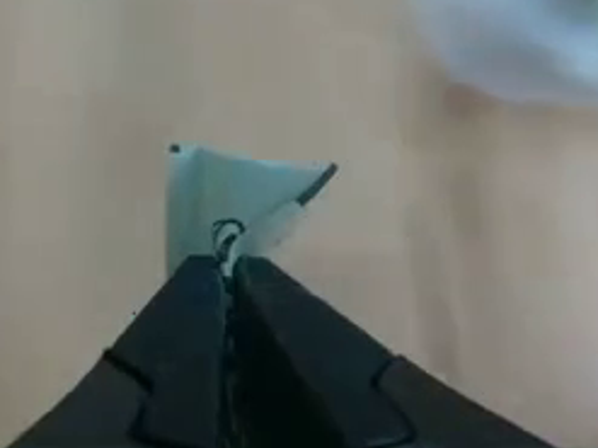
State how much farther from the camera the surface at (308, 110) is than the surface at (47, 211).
1.1 inches
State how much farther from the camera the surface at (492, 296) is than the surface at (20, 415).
1.7 inches
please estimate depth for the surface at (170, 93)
7.0 inches
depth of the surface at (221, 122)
7.1 inches
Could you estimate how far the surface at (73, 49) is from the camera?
6.8 inches
